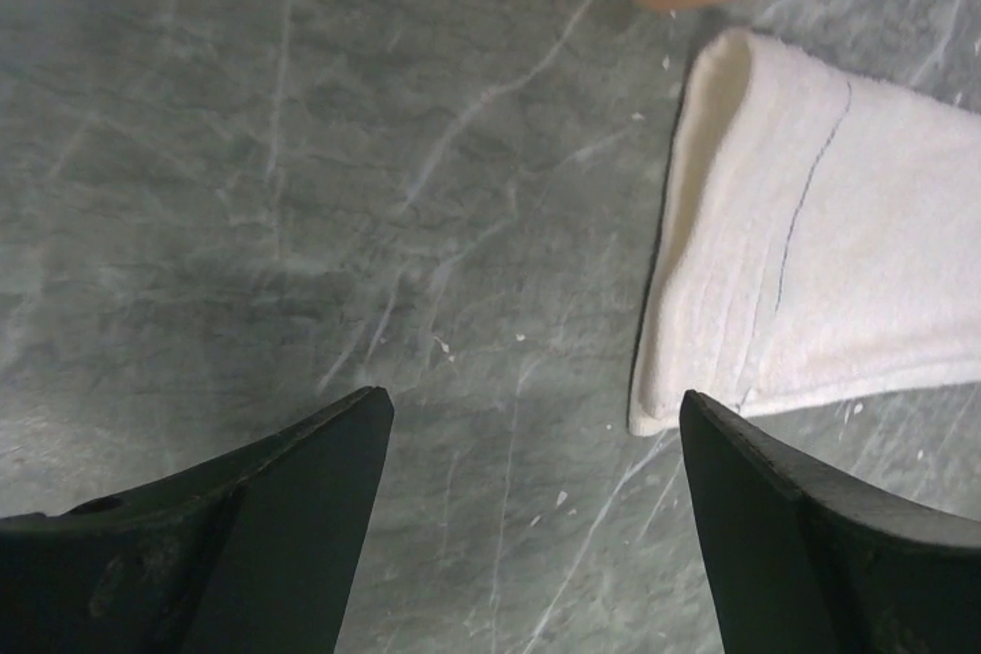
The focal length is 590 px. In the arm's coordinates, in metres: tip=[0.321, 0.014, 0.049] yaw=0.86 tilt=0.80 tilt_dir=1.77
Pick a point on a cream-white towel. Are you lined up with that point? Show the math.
Cream-white towel: pixel (897, 252)
Going straight down, the gripper lands at: (459, 349)
Error right in the picture ≈ 0.237 m
Error up in the picture ≈ 0.015 m
Picture right, in the arm's axes = (cos(yaw), sin(yaw)) = (cos(0.86), sin(0.86)) = (0.652, 0.758)
Picture up, in the arm's axes = (-sin(yaw), cos(yaw)) = (-0.758, 0.652)
Move = error right × picture right + error up × picture up = 0.237 × (0.652, 0.758) + 0.015 × (-0.758, 0.652) = (0.143, 0.189) m
Target = tip + move = (0.321, 0.014) + (0.143, 0.189) = (0.464, 0.203) m
Distance to move = √(0.143² + 0.189²) = 0.237 m
Lined up (within 0.02 m)? 0.237 ≥ 0.02, so no
